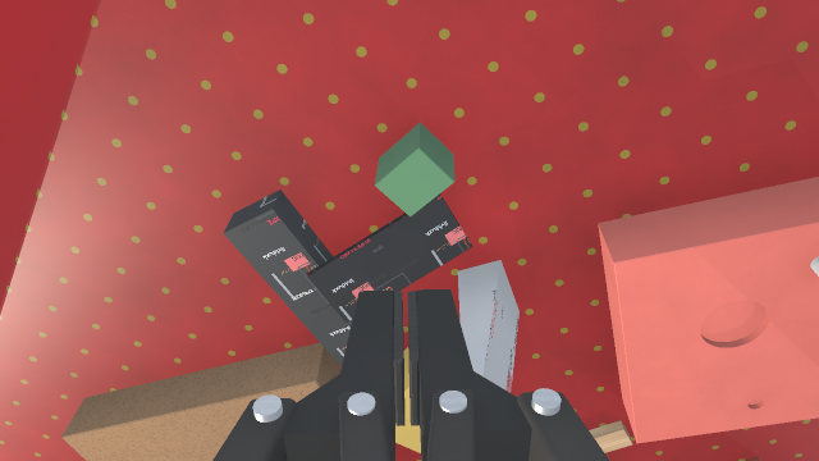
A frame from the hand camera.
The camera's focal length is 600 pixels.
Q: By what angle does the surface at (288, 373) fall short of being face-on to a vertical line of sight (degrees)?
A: about 90 degrees
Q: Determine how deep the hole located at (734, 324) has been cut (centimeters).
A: about 0.5 centimetres
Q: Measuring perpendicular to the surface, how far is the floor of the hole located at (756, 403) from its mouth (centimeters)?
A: about 0.3 centimetres
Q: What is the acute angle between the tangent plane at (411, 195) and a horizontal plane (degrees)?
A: about 0 degrees
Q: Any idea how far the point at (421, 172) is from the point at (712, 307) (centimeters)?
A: about 17.8 centimetres
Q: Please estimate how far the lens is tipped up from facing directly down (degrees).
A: about 35 degrees
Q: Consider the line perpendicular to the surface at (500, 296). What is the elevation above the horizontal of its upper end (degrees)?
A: about 10 degrees
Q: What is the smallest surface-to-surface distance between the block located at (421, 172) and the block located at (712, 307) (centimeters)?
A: about 9.4 centimetres
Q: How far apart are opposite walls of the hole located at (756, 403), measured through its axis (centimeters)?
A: about 1.0 centimetres
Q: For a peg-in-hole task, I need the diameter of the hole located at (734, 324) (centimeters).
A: about 3.6 centimetres
